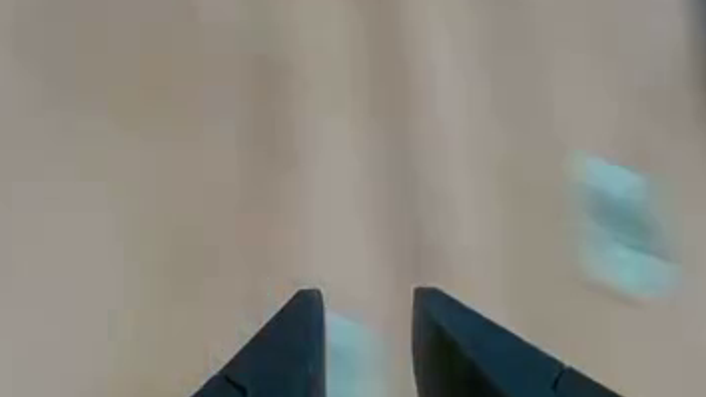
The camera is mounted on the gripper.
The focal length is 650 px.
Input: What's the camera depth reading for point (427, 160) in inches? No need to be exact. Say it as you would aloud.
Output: ten inches
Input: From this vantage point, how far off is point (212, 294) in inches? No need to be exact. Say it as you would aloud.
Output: nine inches
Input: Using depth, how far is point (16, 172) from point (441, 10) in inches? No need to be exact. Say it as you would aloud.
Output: seven inches
